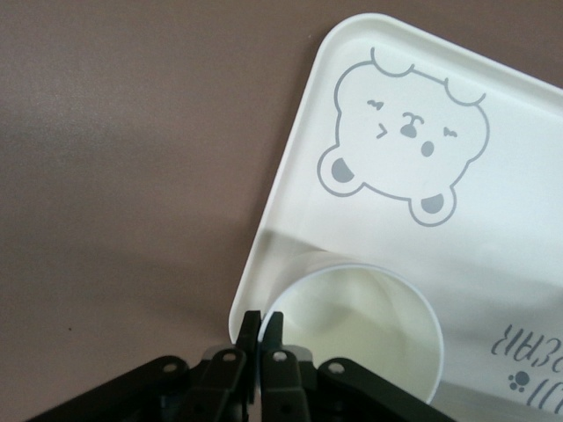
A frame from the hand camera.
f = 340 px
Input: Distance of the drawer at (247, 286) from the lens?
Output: I can't tell, because I don't see any drawer.
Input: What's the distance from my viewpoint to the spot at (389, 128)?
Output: 206 mm
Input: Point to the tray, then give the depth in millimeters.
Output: (510, 228), 221 mm
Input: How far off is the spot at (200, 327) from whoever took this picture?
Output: 214 mm
